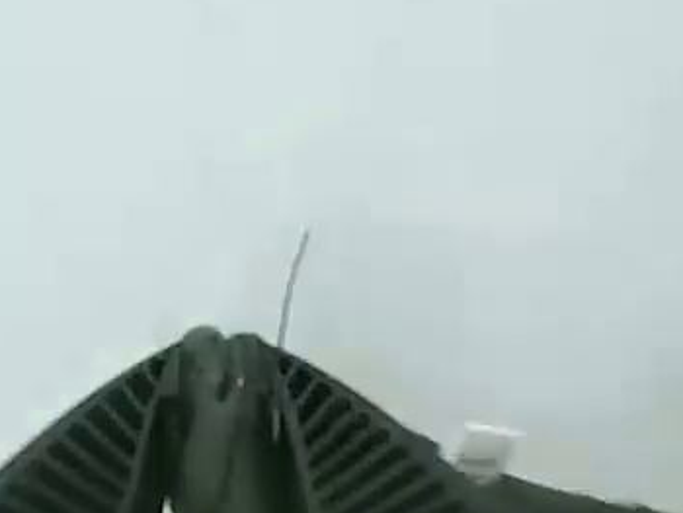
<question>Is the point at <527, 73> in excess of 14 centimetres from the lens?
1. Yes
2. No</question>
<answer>1. Yes</answer>
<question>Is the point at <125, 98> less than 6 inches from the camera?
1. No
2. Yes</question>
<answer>1. No</answer>
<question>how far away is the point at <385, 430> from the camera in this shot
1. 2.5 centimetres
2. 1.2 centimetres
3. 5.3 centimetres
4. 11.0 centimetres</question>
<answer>4. 11.0 centimetres</answer>
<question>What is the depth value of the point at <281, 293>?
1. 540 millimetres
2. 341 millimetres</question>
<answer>2. 341 millimetres</answer>
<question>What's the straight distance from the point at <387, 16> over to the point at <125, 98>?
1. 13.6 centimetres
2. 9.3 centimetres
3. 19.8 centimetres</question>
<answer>2. 9.3 centimetres</answer>
